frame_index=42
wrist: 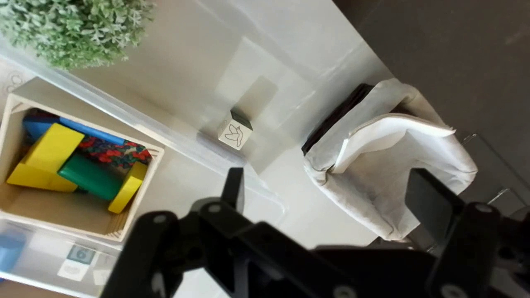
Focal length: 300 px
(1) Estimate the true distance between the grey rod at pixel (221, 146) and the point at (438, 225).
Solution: Around 29.2cm, point to point.
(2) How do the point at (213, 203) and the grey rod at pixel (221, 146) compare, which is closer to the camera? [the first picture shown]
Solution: The point at (213, 203) is nearer the lens.
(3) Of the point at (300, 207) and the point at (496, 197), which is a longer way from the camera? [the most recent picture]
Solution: The farther one is the point at (496, 197).
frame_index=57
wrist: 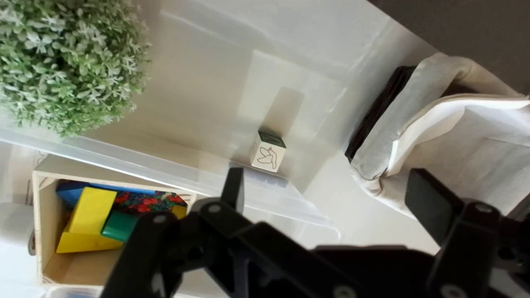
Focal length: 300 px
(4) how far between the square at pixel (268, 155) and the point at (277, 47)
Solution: Just about 11.2cm.
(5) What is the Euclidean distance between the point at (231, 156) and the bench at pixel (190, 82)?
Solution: Roughly 9.4cm in a straight line.
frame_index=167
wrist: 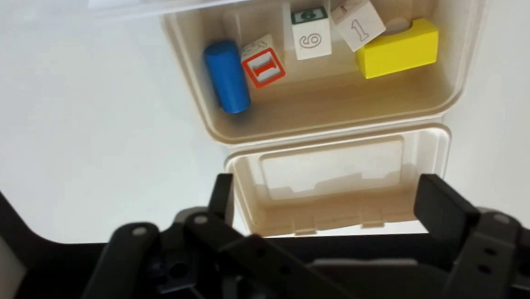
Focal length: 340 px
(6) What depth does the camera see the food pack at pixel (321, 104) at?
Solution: I'd estimate 32.5cm.
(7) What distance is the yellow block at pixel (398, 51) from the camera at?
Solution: The camera is 27.0cm from the yellow block at pixel (398, 51).
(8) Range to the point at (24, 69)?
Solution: It's roughly 32.8cm from the lens.
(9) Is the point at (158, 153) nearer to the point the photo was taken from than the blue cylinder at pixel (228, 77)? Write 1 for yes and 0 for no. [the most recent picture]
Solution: 0
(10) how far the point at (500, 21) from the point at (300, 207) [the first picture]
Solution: Straight line: 120.5cm.
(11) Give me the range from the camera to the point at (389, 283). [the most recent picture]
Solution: It's 9.1cm away.
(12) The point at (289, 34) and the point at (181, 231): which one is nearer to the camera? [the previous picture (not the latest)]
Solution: The point at (181, 231) is the nearer one.
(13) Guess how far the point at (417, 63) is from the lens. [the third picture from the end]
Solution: About 116.5cm from the camera.
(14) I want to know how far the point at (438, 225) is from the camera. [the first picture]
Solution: Close to 13.2cm.
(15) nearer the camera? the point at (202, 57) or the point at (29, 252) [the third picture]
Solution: That would be the point at (202, 57).
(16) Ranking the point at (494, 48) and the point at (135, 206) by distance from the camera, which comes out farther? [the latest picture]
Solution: My answer is the point at (135, 206).
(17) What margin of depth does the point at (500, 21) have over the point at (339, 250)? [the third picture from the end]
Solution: Around 104.2cm, I think.
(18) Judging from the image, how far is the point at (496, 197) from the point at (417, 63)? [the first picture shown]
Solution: It comes to 96.3cm.
